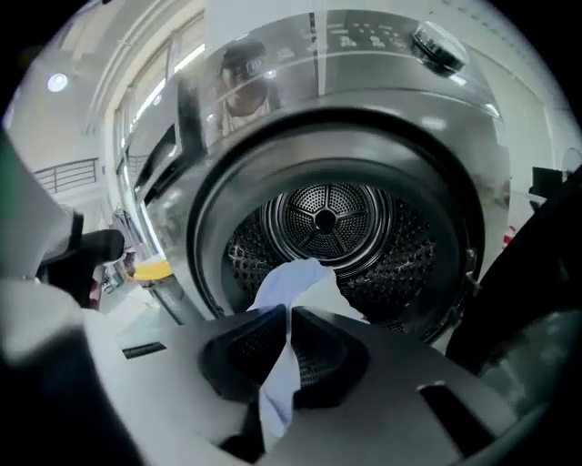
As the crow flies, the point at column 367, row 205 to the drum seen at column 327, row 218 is eighteen centimetres.
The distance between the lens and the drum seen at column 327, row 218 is fifty-nine centimetres.
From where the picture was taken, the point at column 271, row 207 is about fifty-nine centimetres away.
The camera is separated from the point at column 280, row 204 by fifty-nine centimetres.
